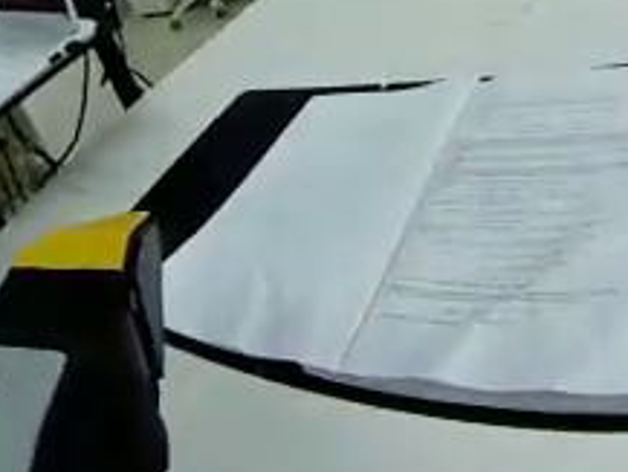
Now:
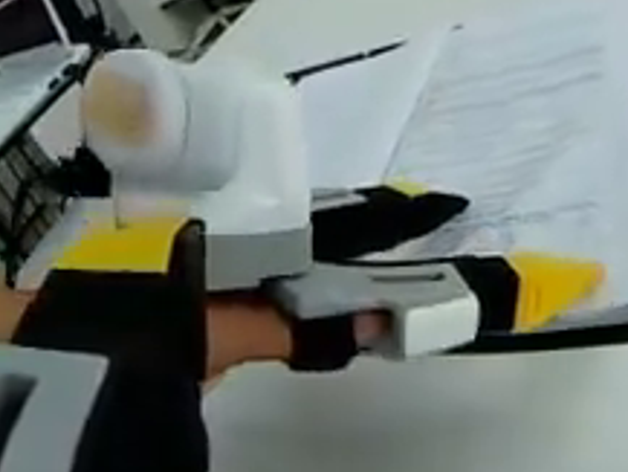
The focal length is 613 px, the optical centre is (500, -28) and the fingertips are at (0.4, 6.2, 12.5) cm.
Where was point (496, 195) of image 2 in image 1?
[519, 268]
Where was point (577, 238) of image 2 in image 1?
[599, 324]
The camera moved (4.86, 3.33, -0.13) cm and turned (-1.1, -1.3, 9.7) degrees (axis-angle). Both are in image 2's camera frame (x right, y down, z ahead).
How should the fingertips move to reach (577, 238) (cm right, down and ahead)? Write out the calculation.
Match in image 1: (599, 324)
Lens distortion: too large to triangulate
Estimated depth ≈ 26.1 cm
Right of the camera ≈ 3.5 cm
Down from the camera ≈ 12.2 cm
Offset = (right, down, depth) - fingertips = (3.5, 12.2, 26.1) - (0.4, 6.2, 12.5) = (3.1, 6.0, 13.6) cm
Between the fingers? no
